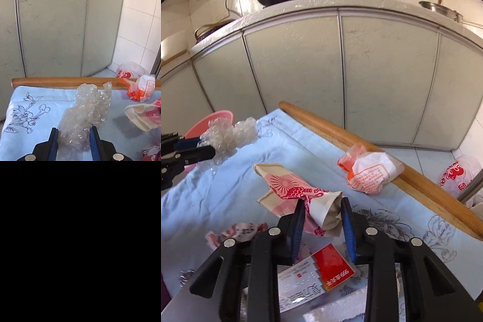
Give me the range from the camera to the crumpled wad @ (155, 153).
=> 168mm
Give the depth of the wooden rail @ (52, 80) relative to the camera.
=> 295mm
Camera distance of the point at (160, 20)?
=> 785mm
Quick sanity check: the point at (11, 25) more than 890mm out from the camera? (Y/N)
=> N
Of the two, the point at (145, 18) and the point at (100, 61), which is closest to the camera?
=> the point at (145, 18)
